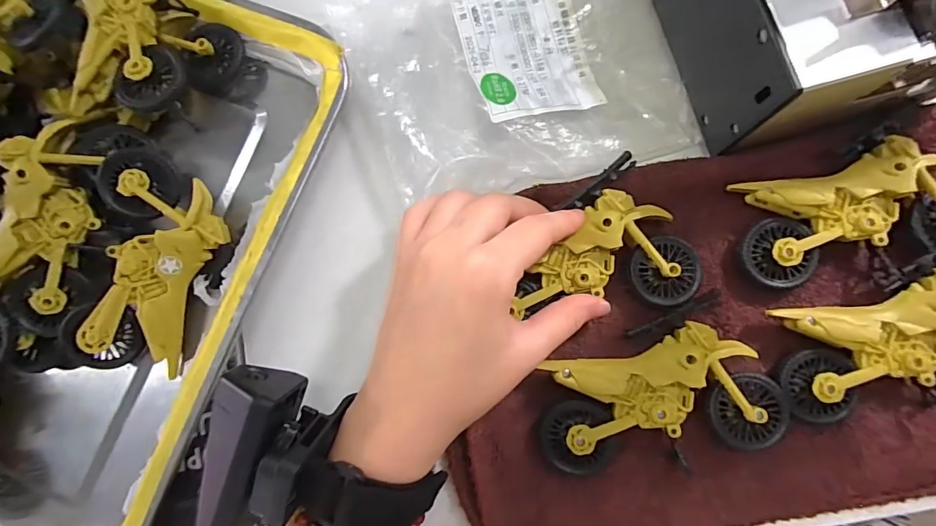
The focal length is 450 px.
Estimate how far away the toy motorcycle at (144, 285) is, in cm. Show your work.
Edge pixels: (202, 181), (153, 359)
Real span ≈ 10.0 cm
Span in pixels = √((202 − 153)² + (359 − 181)²) = 185 px
Depth = focal length × real span ÷ span in pixels = 450 × 10.0 ÷ 185 = 24.3 cm
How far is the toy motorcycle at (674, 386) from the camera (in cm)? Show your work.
Edge pixels: (536, 440), (776, 382)
Real span ≈ 12.4 cm
Span in pixels = √((776 − 536)² + (440 − 382)²) = 247 px
Depth = focal length × real span ÷ span in pixels = 450 × 12.4 ÷ 247 = 22.6 cm
